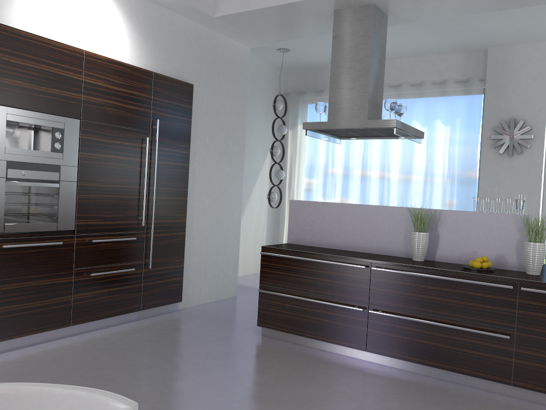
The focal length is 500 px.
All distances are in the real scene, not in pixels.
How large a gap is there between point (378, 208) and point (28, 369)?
3.12 meters

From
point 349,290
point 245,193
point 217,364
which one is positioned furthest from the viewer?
point 245,193

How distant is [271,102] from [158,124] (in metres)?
3.66

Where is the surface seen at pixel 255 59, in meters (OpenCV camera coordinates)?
(-0.28, -2.34, 7.96)

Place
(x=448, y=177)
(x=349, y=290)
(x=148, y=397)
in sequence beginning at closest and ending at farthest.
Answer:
(x=148, y=397) → (x=349, y=290) → (x=448, y=177)

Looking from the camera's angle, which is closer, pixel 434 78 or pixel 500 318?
pixel 500 318

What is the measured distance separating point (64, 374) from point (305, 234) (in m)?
2.50

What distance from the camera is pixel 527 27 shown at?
5939 mm

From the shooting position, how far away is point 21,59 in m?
3.81

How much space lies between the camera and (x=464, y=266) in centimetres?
393

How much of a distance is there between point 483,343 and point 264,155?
5319 mm

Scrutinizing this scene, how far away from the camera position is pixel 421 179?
287 inches

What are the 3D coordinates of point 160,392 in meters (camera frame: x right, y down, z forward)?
(-0.75, 1.24, 3.30)

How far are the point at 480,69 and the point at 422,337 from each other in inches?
180

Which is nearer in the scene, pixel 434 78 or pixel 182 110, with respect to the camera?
pixel 182 110

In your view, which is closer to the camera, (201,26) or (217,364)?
(217,364)

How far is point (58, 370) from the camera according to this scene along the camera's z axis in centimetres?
357

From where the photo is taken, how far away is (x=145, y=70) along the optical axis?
485 cm

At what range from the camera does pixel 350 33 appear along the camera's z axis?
482 cm

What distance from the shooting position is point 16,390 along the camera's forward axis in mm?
1325

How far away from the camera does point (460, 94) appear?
278 inches

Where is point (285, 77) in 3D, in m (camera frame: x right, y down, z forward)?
(0.21, -2.23, 8.69)

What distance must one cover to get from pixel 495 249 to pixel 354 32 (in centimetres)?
239
